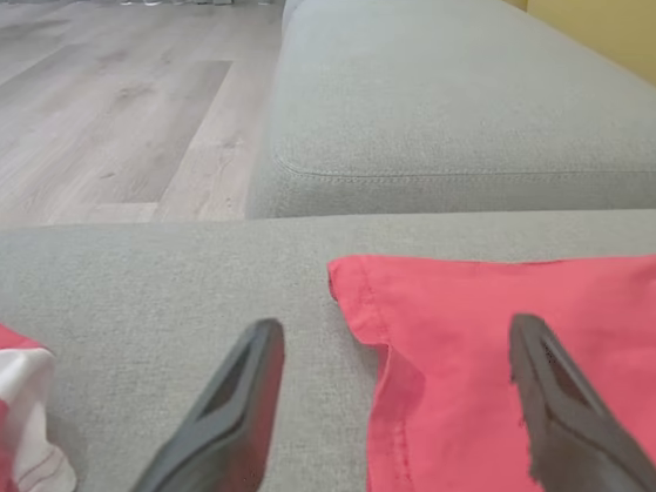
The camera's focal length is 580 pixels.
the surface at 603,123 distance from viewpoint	0.61 meters
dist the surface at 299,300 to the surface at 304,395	0.07 meters
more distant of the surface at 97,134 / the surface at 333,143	the surface at 97,134
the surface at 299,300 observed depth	0.31 meters
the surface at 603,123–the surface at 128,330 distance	0.54 meters
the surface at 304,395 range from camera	0.24 meters
